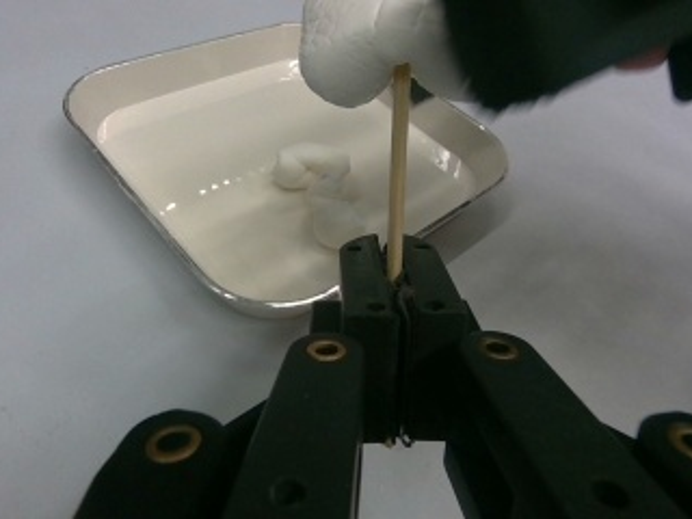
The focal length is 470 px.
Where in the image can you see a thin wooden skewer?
(398,163)

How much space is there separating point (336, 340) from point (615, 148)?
0.255 metres

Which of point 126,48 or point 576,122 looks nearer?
point 126,48

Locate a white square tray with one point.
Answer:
[154,213]

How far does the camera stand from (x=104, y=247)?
6.66 inches

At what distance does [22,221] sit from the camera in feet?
0.559

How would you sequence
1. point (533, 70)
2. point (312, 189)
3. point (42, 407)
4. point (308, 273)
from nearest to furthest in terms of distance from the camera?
point (533, 70), point (42, 407), point (308, 273), point (312, 189)

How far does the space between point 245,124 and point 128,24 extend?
0.374ft

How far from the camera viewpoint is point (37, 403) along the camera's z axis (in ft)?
0.433

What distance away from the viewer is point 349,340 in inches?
2.95

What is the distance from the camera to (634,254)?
0.693ft

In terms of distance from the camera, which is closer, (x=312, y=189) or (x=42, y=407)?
(x=42, y=407)

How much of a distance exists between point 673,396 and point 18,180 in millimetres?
259

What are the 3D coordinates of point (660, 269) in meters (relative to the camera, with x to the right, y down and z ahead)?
(0.139, 0.004, 0.208)

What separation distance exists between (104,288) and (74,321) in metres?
0.014

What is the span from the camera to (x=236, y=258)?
0.174m

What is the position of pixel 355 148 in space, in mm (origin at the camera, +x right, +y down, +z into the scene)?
(5, -53, 225)

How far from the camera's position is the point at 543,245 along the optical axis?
0.205m

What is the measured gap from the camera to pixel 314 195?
0.628ft
